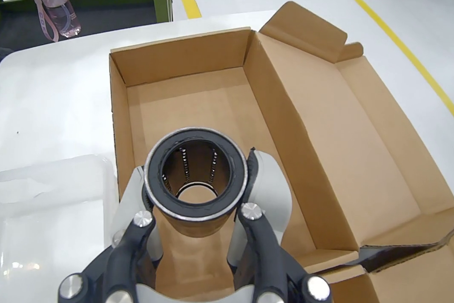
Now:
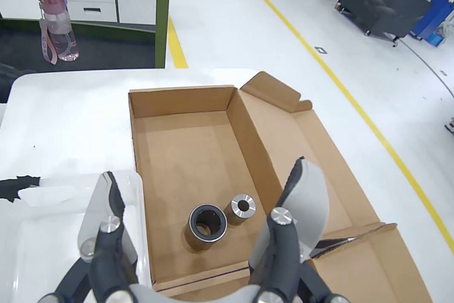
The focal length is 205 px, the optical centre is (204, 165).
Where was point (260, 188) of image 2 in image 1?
[288, 166]
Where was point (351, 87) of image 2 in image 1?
[404, 35]
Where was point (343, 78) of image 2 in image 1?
[394, 25]
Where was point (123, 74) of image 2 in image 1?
[114, 37]
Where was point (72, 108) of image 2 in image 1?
[57, 84]
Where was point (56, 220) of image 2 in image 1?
[38, 216]
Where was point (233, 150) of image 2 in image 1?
[252, 118]
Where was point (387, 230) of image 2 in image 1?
out of view
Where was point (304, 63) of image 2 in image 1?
[345, 10]
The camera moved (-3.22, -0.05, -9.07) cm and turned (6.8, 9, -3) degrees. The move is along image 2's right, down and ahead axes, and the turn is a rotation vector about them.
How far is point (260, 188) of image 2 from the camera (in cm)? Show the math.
Match in image 1: (288, 166)
Lens distortion: small
Without the rotation = (288, 166) rotated by (-6.8, -9, 3) degrees = (252, 193)
Shift in x = 252 - 260 = -8 px, too small to triangulate
Depth: about 36.7 cm
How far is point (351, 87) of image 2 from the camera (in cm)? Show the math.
Match in image 1: (404, 35)
Lens distortion: too large to triangulate
Depth: about 174.8 cm
